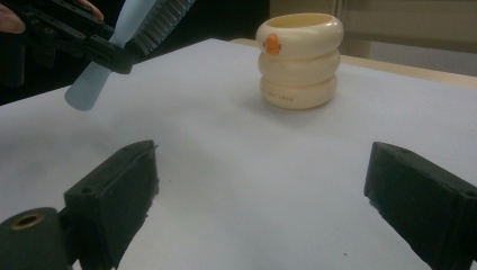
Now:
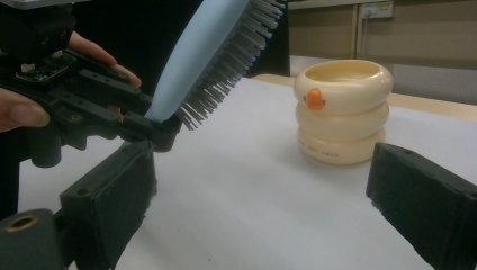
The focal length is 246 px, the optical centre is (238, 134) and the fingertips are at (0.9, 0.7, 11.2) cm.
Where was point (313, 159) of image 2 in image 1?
[272, 105]
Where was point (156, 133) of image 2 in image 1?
[118, 55]
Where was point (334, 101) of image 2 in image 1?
[289, 46]
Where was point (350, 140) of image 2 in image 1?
[304, 85]
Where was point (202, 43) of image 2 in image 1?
out of view
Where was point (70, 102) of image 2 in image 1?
[43, 19]
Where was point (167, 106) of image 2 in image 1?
[127, 29]
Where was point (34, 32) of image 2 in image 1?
out of view
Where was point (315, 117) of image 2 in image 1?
[274, 64]
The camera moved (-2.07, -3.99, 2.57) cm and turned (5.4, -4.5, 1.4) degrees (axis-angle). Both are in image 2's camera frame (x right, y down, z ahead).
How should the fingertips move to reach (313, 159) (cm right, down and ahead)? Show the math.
Match in image 1: (272, 105)
Lens distortion: small
Corrected for the turn = (272, 105) rotated by (-5.4, 4.5, -1.4) degrees = (291, 127)
Shift in y = 127 − 159 = -32 px
Pixels from centre = 127 − 134 = -7 px
Depth = (focal length × move down − pixels from centre × move ahead) / shift = (246 × (-3.99) − (-7) × 2.57) / (-32) = (-981.54 − (-17.99)) / (-32) = -963.55 / (-32) = 30.1 cm
Right of the camera = (x − centre x) × depth / focal length = (313 − 238) × 30.1 / 246 = 9.2 cm
Down from the camera = (y − centre y) × depth / focal length = (159 − 134) × 30.1 / 246 = 3.1 cm
From the fingertips = (right, down, depth) − fingertips = (9.2, 3.1, 30.1) − (0.9, 0.7, 11.2) = (8.3, 2.4, 18.9) cm
Between the fingers? no
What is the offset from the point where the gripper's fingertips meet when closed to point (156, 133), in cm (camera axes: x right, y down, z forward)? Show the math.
Match in image 1: (118, 55)
Lens distortion: small
Corrected for the turn = (118, 55) rotated by (-5.4, 4.5, -1.4) degrees = (142, 85)
Shift in y = 85 − 133 = -48 px
Pixels from centre = 85 − 134 = -49 px
Depth = (focal length × move down − pixels from centre × move ahead) / shift = (246 × (-3.99) − (-49) × 2.57) / (-48) = (-981.54 − (-125.93)) / (-48) = -855.61 / (-48) = 17.8 cm
Right of the camera = (x − centre x) × depth / focal length = (156 − 238) × 17.8 / 246 = -5.9 cm
Down from the camera = (y − centre y) × depth / focal length = (133 − 134) × 17.8 / 246 = -0.1 cm
From the fingertips = (right, down, depth) − fingertips = (-5.9, -0.1, 17.8) − (0.9, 0.7, 11.2) = (-6.8, -0.8, 6.6) cm
Between the fingers? no
